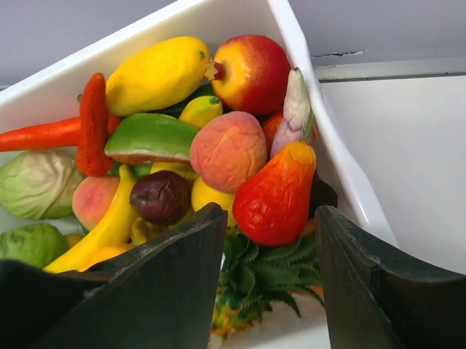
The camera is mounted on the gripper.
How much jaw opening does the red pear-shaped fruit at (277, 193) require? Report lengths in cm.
Probably around 5.0 cm.
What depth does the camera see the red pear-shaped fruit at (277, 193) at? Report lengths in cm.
That's 21.3 cm.
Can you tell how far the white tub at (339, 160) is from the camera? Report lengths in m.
The camera is 0.211 m from the white tub at (339, 160).
